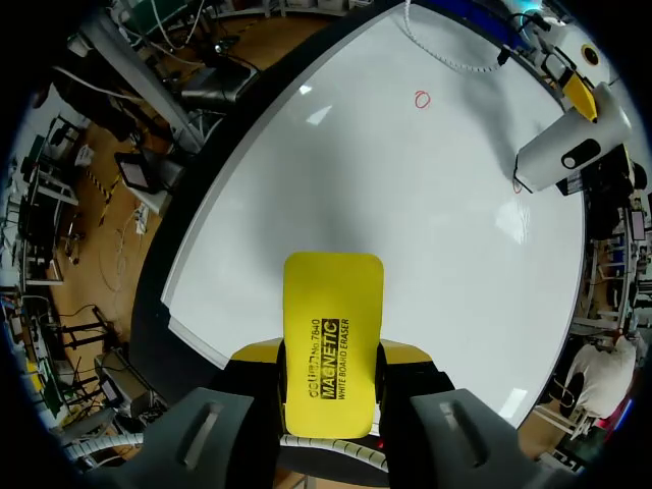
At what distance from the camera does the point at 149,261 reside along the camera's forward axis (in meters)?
0.19

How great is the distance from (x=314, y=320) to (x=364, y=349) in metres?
0.03

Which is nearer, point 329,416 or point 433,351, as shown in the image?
point 329,416

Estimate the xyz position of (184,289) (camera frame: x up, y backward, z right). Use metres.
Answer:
(-0.043, -0.185, -0.153)

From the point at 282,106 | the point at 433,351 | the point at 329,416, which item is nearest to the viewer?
the point at 329,416

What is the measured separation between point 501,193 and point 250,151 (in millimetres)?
299

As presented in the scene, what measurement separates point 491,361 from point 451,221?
179mm

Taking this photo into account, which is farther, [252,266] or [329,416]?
[252,266]

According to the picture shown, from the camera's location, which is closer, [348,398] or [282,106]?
[348,398]

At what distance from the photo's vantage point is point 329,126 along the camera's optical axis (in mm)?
201

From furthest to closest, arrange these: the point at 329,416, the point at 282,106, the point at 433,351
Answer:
the point at 282,106 → the point at 433,351 → the point at 329,416

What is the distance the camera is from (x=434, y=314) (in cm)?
18.5

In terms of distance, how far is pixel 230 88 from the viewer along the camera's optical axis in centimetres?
69.5

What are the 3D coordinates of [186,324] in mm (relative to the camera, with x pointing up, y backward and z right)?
(-80, -181, -154)

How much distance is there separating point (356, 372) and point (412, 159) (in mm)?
200

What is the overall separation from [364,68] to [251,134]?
178mm

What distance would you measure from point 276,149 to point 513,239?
0.965ft

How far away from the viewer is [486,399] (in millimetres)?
173

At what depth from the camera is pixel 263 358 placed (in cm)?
7.9

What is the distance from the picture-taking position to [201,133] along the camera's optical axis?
715 millimetres

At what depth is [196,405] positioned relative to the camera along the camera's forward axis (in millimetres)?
43

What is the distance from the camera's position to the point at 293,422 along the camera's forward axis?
0.08 metres

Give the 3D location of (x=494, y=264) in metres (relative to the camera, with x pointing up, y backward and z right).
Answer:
(-0.017, -0.190, 0.183)
